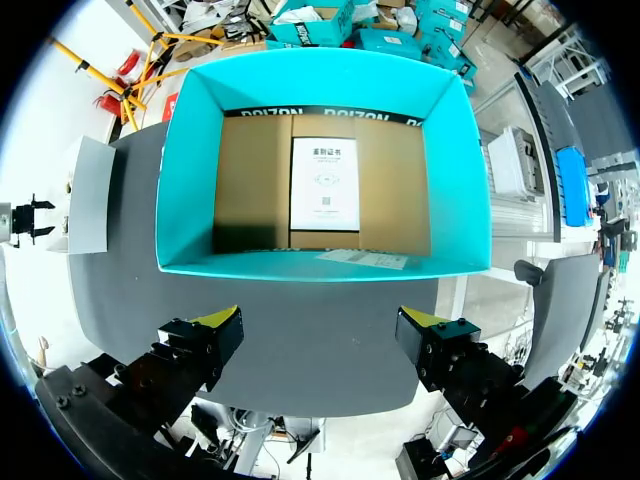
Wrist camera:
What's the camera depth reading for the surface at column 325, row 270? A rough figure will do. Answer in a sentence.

The z-distance from the camera to the surface at column 325, row 270 is 9 inches.

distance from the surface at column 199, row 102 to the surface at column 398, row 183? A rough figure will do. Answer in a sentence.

The real-world distance between the surface at column 199, row 102 and the surface at column 398, row 183 is approximately 14 inches.

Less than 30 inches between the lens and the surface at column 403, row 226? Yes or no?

yes

